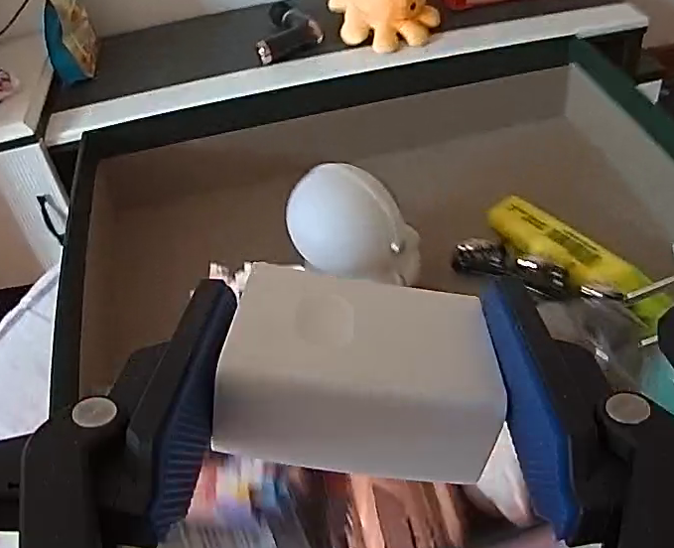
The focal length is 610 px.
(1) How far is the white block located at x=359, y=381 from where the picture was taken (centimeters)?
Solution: 9.9 centimetres
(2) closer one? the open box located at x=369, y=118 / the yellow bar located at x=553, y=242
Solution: the yellow bar
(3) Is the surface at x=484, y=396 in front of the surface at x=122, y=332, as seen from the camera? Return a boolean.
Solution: true
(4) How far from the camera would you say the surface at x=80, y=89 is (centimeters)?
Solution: 104.2 centimetres
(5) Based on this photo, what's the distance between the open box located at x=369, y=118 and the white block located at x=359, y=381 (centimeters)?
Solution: 24.3 centimetres
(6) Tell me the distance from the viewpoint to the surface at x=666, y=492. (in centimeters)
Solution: 6.5 centimetres
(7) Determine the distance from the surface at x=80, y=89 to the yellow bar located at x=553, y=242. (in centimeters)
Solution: 102.1 centimetres
